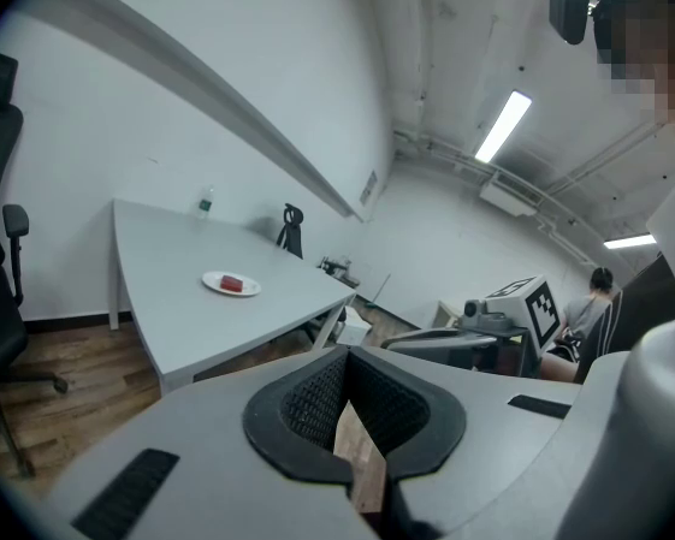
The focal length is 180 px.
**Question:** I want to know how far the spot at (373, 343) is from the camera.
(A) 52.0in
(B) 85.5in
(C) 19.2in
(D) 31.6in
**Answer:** B

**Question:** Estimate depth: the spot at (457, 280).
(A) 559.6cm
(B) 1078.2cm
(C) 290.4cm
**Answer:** C

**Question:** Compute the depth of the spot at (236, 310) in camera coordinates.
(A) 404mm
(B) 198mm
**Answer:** A

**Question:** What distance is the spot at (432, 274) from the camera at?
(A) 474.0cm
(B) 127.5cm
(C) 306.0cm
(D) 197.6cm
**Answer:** C

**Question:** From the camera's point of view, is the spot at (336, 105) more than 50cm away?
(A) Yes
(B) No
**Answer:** A

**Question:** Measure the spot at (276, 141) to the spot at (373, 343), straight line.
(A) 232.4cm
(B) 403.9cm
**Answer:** A

